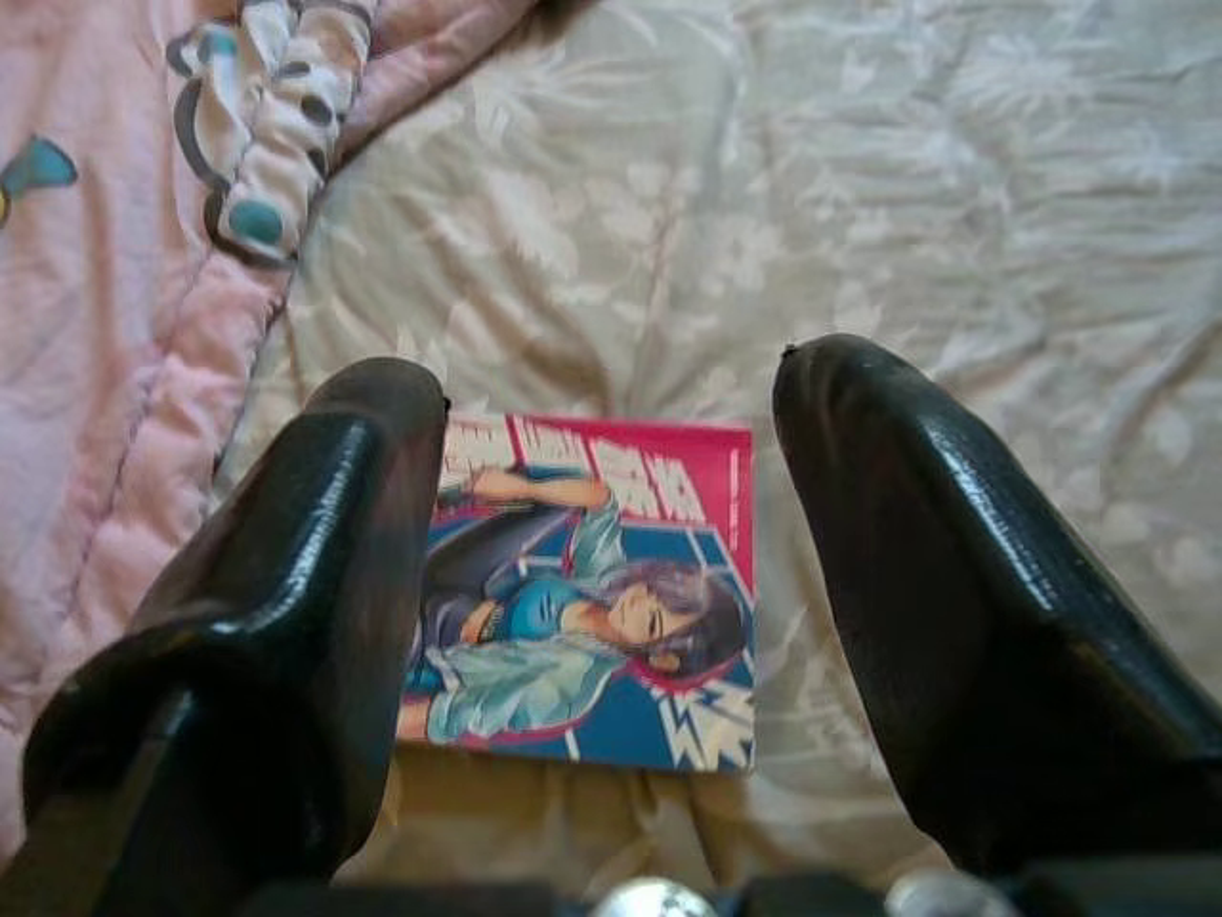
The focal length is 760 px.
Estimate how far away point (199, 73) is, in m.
0.441
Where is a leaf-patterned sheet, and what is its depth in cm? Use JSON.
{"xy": [673, 190], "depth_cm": 45.4}
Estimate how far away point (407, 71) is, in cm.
49.1
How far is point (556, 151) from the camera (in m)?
0.474
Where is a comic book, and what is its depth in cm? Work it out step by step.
Location: (587, 593)
Edges: (574, 760), (594, 421)
Apparent size = sqrt((594 - 574)^2 + (760 - 421)^2) = 340 px
Real size ≈ 14.7 cm
Distance from the camera = focal length * real size / apparent size = 760 * 14.7 / 340 = 32.9 cm
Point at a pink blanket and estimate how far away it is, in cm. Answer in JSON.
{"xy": [176, 132], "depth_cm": 42.1}
